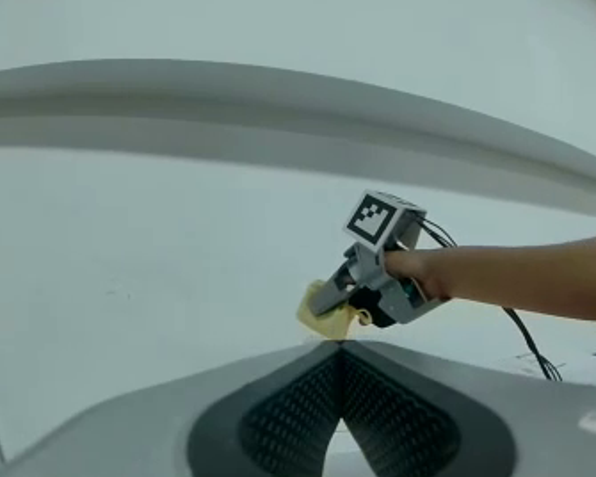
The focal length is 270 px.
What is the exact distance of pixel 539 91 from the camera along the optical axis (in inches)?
20.14

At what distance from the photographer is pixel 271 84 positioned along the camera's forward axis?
1.738ft

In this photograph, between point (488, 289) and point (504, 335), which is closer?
point (488, 289)

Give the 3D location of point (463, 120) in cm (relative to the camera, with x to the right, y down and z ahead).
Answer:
(40.2, -28.8, 54.6)

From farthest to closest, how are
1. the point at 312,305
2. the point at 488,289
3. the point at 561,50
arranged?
the point at 561,50
the point at 312,305
the point at 488,289

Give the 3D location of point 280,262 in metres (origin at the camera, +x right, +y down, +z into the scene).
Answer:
(-0.040, 0.054, 0.611)

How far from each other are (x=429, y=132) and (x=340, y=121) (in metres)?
0.248

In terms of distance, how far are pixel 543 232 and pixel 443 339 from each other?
48.0 cm

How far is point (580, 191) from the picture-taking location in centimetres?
66.0

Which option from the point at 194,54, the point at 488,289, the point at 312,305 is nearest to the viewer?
the point at 488,289

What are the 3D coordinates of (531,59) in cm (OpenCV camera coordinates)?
(67.7, -52.1, 51.6)

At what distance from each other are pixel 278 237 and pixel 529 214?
2.442ft

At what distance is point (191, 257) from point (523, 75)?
39.18 inches

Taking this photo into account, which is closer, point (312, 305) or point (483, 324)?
point (312, 305)

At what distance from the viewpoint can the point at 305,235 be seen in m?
0.615

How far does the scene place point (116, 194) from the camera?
0.613m

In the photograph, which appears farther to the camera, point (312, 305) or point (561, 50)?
point (561, 50)

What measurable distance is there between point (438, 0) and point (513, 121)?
1.282 feet

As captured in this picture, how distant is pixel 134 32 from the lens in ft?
1.504

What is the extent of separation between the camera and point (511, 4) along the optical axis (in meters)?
0.527

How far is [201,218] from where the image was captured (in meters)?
0.614

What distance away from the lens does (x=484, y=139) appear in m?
0.615

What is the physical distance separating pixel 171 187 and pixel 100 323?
14.94 inches
